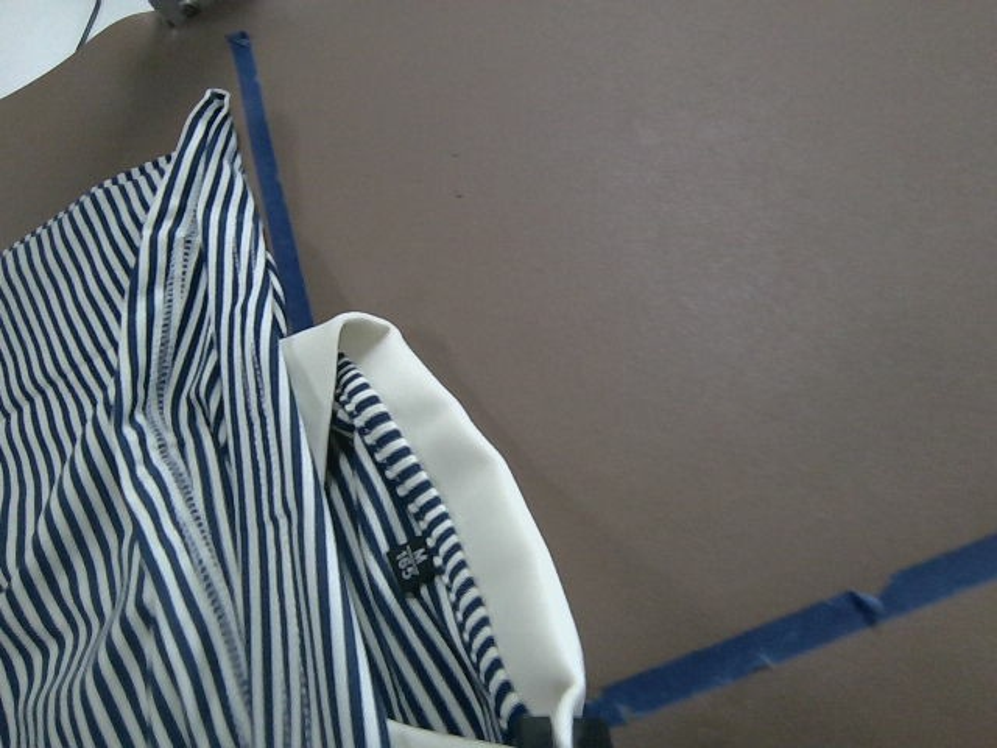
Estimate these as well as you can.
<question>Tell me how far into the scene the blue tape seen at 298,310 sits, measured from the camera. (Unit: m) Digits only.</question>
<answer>0.277</answer>
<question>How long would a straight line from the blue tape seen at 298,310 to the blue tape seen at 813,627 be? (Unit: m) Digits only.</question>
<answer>0.204</answer>
